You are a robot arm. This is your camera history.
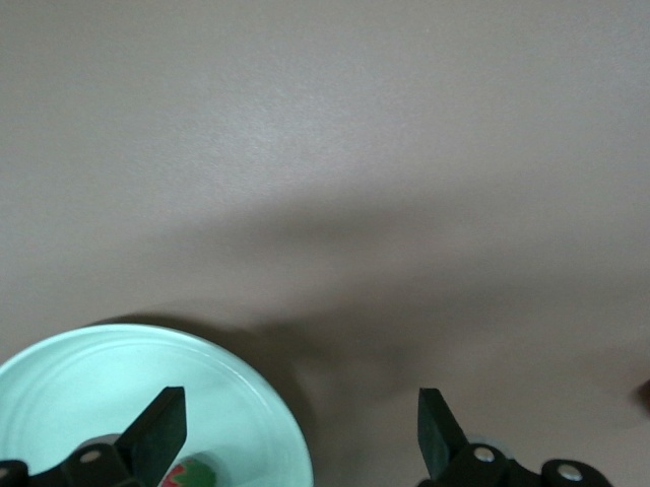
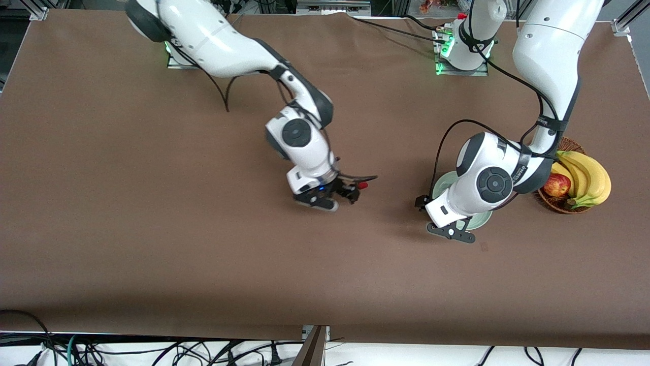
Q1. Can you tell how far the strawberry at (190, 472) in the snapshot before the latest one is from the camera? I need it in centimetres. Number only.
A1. 23.0

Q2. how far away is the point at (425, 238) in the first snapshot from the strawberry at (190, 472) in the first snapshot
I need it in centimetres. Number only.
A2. 19.5

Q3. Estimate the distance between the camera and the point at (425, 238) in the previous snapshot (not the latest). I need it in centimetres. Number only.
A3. 23.0

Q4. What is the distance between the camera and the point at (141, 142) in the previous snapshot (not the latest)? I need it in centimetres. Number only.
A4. 21.4

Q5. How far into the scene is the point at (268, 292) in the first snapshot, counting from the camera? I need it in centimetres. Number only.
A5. 23.1

